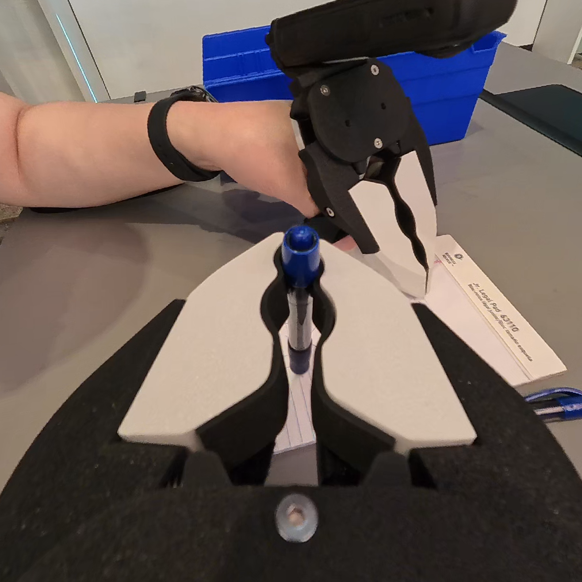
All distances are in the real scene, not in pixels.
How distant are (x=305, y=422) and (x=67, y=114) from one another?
0.317m

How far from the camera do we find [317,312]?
0.102 meters

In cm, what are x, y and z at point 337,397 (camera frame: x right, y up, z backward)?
(0.9, -2.1, -7.0)

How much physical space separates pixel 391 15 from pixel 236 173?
138mm

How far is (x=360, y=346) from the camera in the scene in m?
0.081

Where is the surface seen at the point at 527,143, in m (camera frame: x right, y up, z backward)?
(0.257, 0.160, -0.371)

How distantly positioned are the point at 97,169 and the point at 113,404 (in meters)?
0.299

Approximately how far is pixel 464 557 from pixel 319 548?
0.018 meters

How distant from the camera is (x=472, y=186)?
0.329 metres

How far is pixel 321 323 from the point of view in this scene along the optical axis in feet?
0.326

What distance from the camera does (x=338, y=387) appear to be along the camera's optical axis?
7.2cm

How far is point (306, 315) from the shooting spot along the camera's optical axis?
4.91 inches

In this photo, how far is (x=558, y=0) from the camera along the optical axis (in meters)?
2.489

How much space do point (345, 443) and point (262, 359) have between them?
0.024 m

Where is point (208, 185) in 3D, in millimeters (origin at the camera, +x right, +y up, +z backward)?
(-90, 116, -382)

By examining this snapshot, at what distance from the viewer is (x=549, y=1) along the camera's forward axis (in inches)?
100.67

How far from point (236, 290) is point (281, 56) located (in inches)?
6.17

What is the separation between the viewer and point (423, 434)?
0.065m
